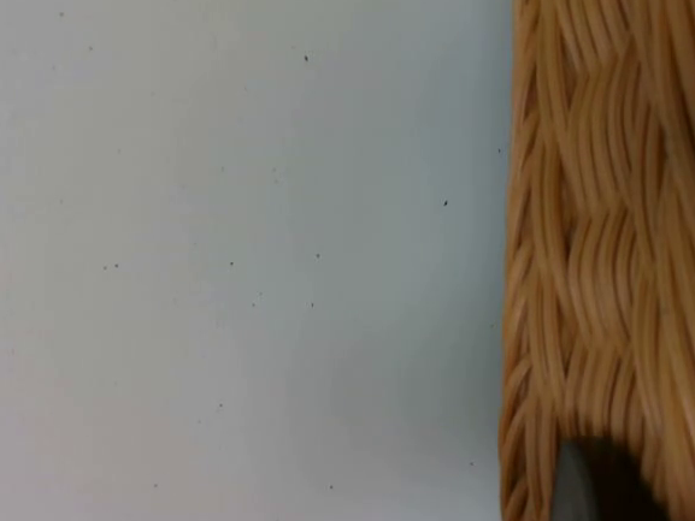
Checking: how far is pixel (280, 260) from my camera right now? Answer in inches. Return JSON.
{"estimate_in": 8.8}
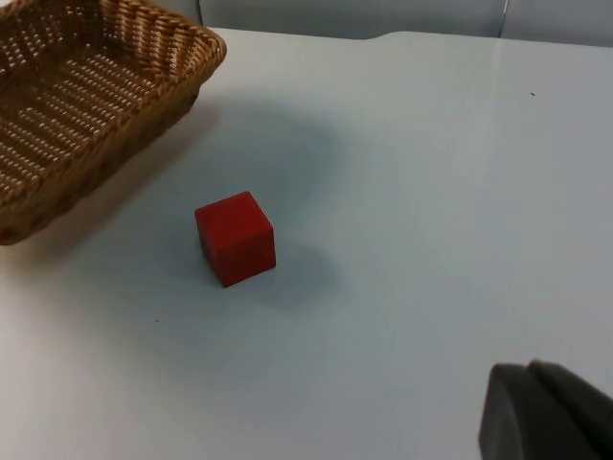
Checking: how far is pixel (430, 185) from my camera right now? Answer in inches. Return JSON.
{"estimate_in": 22.7}
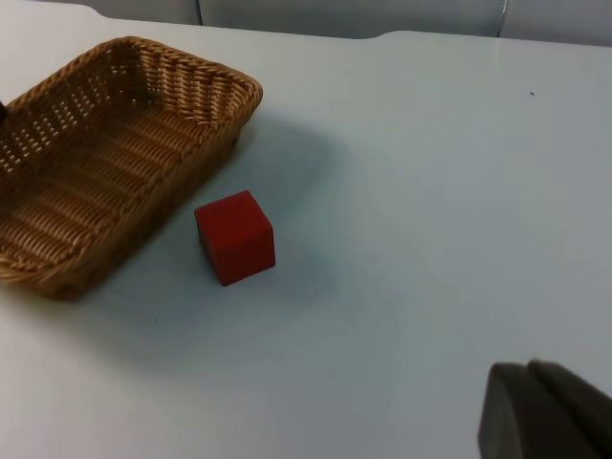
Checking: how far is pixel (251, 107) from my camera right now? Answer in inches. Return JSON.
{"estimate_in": 22.0}
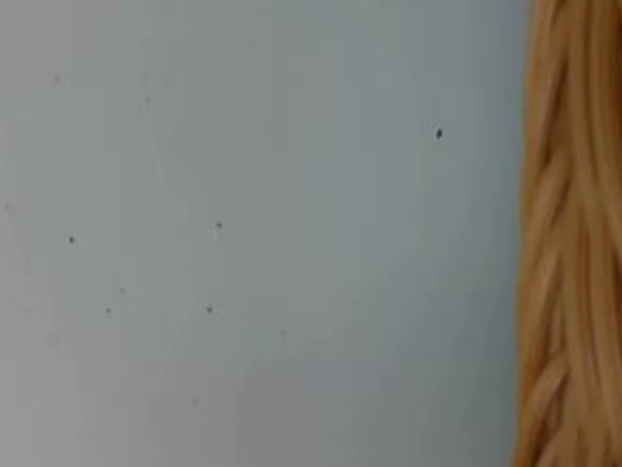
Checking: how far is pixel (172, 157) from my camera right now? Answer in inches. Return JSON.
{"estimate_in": 8.9}
